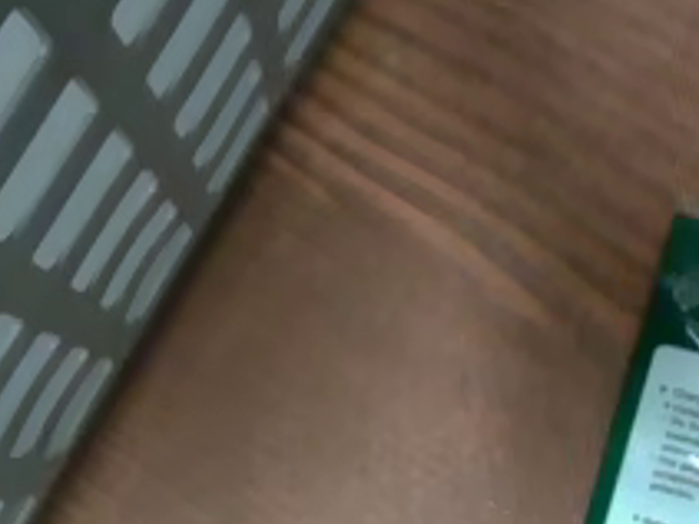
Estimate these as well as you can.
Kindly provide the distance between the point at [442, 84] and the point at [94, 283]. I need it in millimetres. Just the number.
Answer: 132
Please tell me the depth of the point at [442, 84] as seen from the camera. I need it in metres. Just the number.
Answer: 0.319
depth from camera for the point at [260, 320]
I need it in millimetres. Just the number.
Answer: 307
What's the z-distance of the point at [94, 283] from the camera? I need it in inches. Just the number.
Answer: 9.0
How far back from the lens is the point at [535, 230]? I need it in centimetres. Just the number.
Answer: 30.4
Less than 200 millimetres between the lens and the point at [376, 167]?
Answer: Nope.
